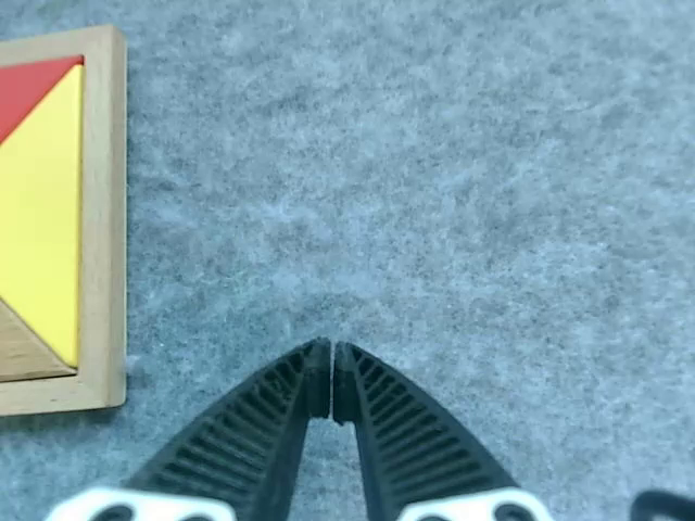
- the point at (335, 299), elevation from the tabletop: 0 cm
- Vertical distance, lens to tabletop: 14 cm
